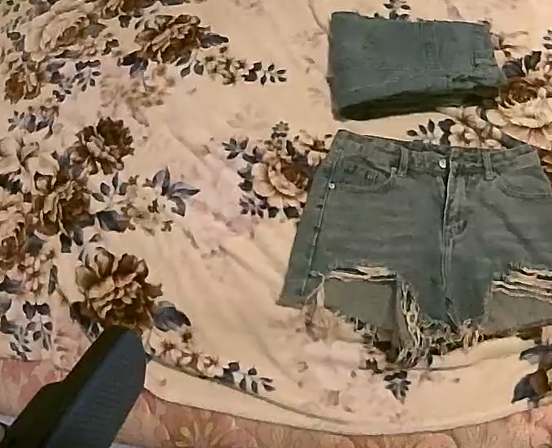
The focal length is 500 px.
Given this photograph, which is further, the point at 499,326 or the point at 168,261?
the point at 168,261

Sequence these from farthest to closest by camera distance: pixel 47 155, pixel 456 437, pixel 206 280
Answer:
pixel 47 155 → pixel 206 280 → pixel 456 437

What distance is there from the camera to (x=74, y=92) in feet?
3.471

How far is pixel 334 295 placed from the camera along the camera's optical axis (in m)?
0.768

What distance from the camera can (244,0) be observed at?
107.9 centimetres

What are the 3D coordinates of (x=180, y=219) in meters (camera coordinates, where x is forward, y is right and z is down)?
(0.878, -0.171, -0.006)

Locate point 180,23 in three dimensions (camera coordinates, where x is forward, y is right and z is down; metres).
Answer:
(1.083, -0.235, -0.460)

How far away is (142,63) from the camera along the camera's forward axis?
3.458 ft

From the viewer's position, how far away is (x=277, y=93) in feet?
3.096

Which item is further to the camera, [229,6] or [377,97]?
[229,6]

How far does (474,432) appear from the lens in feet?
2.228

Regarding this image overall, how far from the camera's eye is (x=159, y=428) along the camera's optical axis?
770 mm

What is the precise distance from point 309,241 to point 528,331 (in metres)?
0.381

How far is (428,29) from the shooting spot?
929 millimetres

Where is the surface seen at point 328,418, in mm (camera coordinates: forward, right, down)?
(726, 72, 300)

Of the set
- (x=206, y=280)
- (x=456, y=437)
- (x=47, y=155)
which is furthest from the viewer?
(x=47, y=155)

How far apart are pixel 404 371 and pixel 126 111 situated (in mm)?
743

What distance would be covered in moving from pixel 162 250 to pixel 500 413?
2.031 ft

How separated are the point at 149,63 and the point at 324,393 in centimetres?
77.4

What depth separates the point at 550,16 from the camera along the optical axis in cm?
90.2

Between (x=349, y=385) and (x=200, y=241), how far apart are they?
1.132 ft

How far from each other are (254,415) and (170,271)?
0.277m
